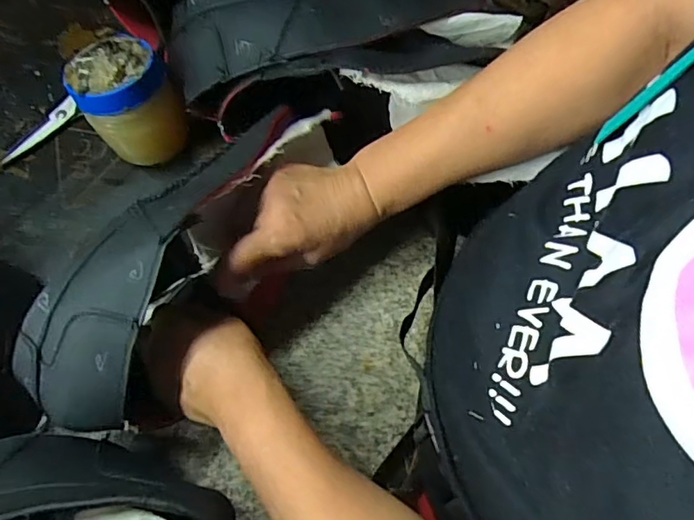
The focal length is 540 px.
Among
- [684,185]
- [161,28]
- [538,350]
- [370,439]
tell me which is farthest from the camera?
[161,28]

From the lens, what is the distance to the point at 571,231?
10.62 inches

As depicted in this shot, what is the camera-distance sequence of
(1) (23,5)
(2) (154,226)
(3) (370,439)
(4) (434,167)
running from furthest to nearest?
1. (1) (23,5)
2. (3) (370,439)
3. (4) (434,167)
4. (2) (154,226)

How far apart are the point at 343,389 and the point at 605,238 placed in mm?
252

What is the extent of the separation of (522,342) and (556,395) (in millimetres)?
57

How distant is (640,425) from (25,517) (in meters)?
0.313

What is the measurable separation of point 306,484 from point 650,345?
197 mm

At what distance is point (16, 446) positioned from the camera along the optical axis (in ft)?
1.123

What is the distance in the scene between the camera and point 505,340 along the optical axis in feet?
0.881

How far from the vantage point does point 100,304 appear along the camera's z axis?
334mm

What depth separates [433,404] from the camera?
13.13 inches

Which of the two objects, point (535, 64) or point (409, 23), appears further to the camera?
point (409, 23)

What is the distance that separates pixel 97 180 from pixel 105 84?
0.119 metres

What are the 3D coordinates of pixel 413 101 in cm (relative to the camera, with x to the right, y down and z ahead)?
(4.8, -11.4, 38.7)

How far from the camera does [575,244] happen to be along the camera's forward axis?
26.4 centimetres

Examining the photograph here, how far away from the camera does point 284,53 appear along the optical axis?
396 millimetres

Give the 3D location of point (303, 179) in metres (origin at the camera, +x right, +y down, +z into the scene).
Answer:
(-0.032, -0.059, 0.392)

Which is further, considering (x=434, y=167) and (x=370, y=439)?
(x=370, y=439)

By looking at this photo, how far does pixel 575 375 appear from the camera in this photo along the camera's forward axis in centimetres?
20.0

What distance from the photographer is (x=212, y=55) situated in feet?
1.414

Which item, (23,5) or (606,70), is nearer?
(606,70)

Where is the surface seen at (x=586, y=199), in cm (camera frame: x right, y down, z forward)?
(11.9, -3.0, 26.7)

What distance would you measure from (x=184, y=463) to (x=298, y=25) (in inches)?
13.51
